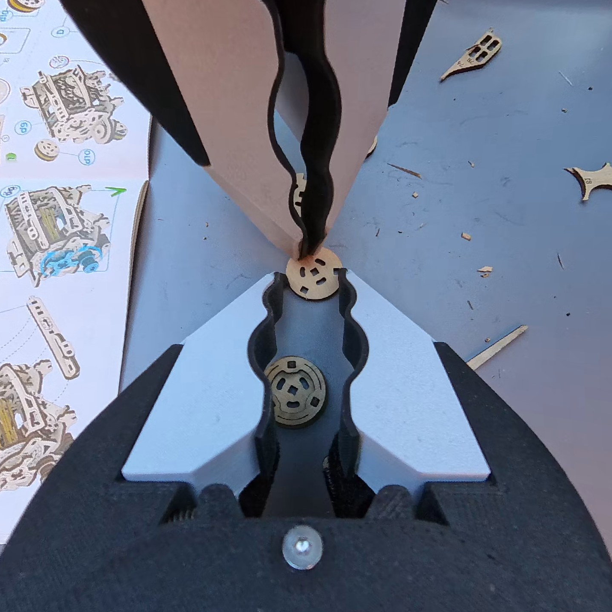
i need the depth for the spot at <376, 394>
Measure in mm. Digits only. 79
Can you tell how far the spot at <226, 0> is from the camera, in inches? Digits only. 2.8
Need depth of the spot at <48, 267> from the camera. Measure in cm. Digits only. 15.3
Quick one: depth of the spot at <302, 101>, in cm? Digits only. 12.0
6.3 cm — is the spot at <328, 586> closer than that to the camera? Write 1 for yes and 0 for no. 1
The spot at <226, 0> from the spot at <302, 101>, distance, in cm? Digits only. 5.2
